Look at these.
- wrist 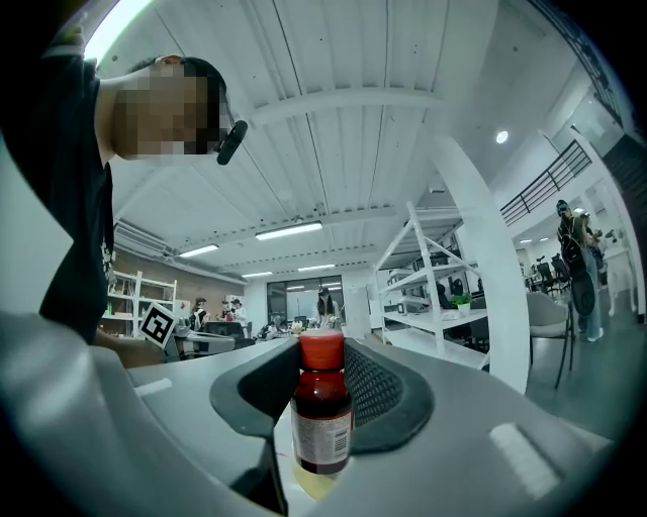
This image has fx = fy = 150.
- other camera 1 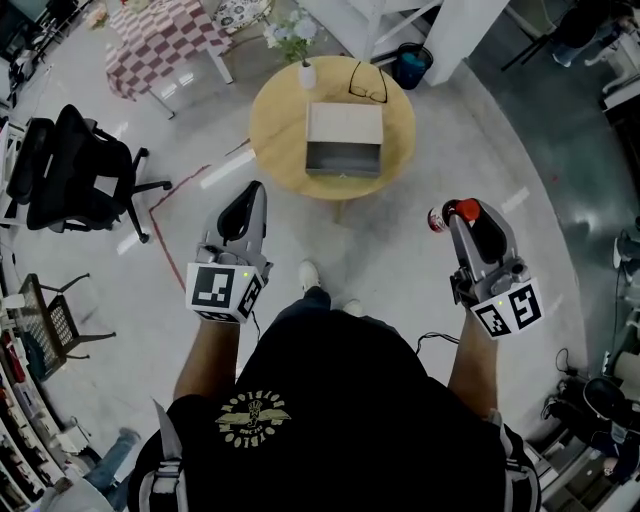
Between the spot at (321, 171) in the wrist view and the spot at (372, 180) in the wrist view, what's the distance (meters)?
Approx. 0.76 metres.

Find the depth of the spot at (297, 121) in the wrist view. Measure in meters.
Approx. 1.16 metres.

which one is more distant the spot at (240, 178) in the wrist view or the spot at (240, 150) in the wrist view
The spot at (240, 178) in the wrist view.

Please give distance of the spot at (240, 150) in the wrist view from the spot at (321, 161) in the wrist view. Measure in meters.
Approx. 0.95 metres.

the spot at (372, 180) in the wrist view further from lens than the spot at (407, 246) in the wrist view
Yes.

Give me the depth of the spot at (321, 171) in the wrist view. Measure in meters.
Approx. 1.81 metres.

